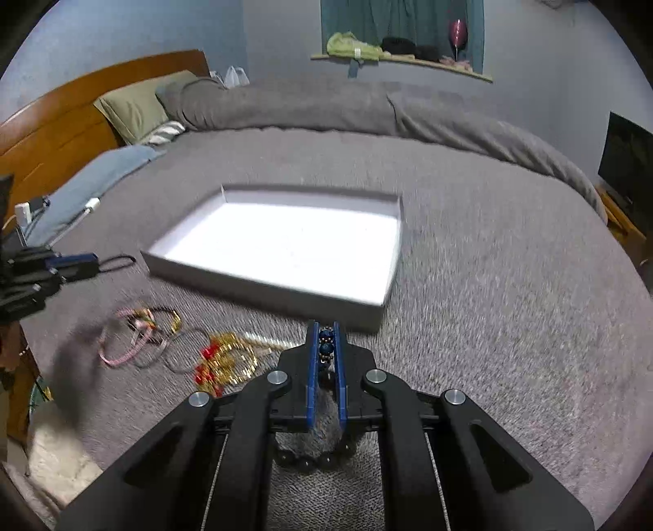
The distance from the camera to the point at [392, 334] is 0.197 m.
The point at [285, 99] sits 0.779 m from the camera.
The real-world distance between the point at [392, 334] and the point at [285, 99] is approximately 0.918 m.
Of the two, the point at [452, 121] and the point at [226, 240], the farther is the point at [452, 121].
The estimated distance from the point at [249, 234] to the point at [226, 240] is 0.032 m.
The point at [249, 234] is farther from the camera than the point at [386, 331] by 0.123 m.
